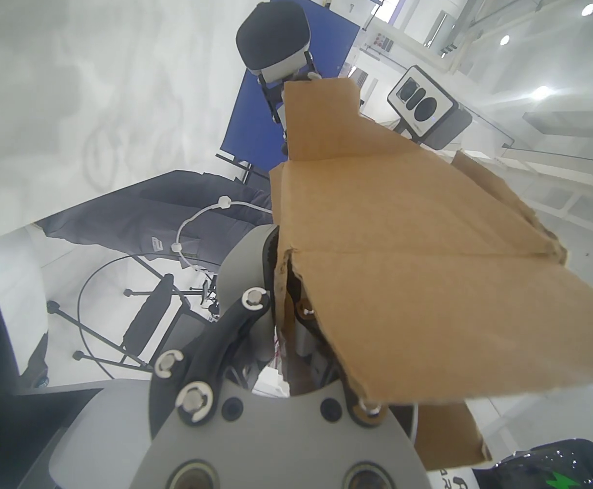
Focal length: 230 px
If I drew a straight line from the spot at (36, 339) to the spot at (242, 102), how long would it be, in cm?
83.4 cm.
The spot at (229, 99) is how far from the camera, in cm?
46.0 cm.
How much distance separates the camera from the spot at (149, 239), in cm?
75.0 cm.
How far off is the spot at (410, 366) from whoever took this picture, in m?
0.066 m.
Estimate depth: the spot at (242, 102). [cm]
53.7 cm.
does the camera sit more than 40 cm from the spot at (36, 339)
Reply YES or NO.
YES.
